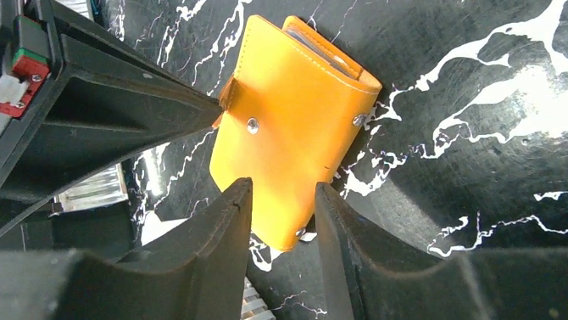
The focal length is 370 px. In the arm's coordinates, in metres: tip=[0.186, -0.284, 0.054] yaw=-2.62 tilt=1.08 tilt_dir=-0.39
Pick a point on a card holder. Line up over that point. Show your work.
Card holder: pixel (300, 92)
Where the gripper would land: (349, 175)
Error right in the picture: about -0.013 m
Error up in the picture: about 0.040 m
Picture right, in the arm's axes = (cos(yaw), sin(yaw)) = (cos(-2.62), sin(-2.62)) = (-0.867, -0.498)
Picture up, in the arm's axes = (-sin(yaw), cos(yaw)) = (0.498, -0.867)
Move = error right * picture right + error up * picture up = -0.013 * (-0.867, -0.498) + 0.040 * (0.498, -0.867) = (0.031, -0.028) m
Target = tip + move = (0.186, -0.284) + (0.031, -0.028) = (0.217, -0.312) m
Length of the move = sqrt(0.031^2 + (-0.028)^2) = 0.042 m
Already lined up (within 0.02 m)? 0.042 >= 0.02, so no
